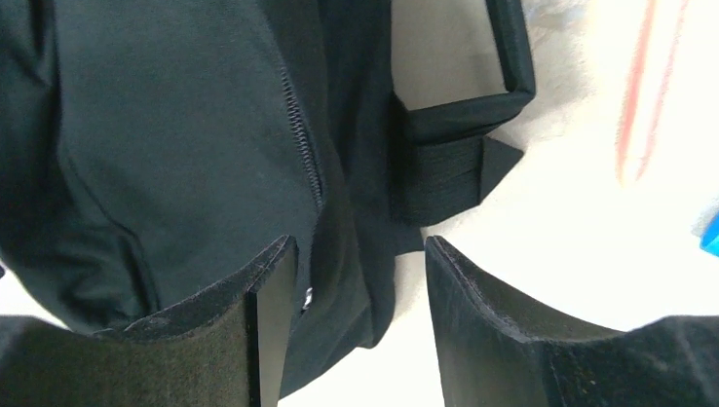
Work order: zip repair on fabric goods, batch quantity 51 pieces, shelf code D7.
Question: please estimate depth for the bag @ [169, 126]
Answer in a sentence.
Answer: The depth at the bag @ [169, 126] is 8.4 inches.

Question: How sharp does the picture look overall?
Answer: It looks a bit soft and grainy, with little fine detail.

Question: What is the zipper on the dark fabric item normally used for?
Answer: Opening and closing it

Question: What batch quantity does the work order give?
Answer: 51 pieces

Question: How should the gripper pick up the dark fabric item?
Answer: Pinch a raised fold or the strap firmly and lift slowly, since the soft fabric will sag and shift.

